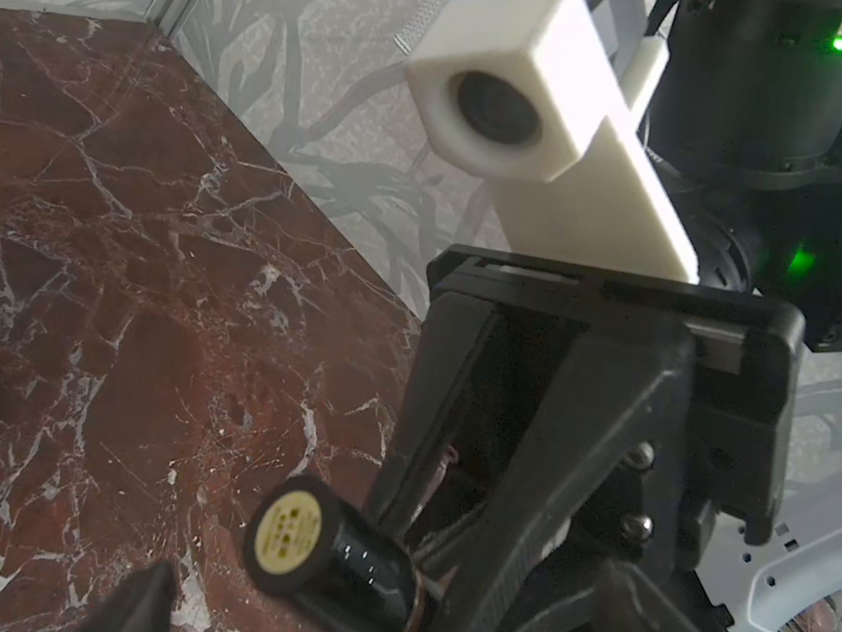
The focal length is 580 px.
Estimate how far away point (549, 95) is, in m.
0.10
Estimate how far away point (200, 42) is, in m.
0.79
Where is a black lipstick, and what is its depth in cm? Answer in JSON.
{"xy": [331, 555], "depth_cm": 9.0}
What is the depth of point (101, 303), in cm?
40.0
